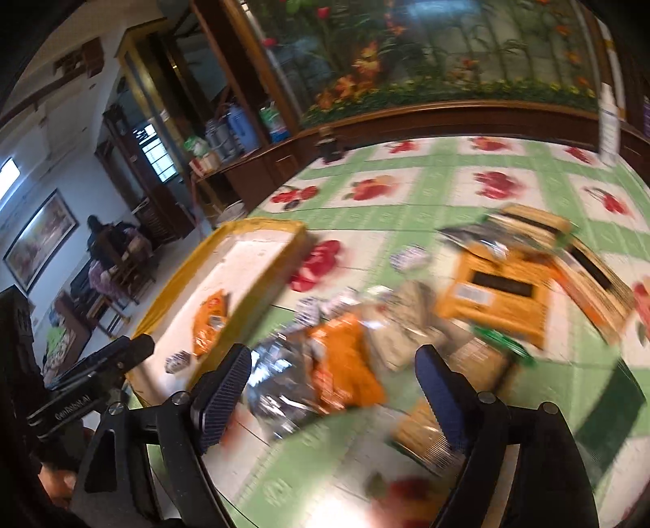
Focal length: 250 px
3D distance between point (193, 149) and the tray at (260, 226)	184cm.
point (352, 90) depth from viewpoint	100cm.
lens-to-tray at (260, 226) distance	37cm.
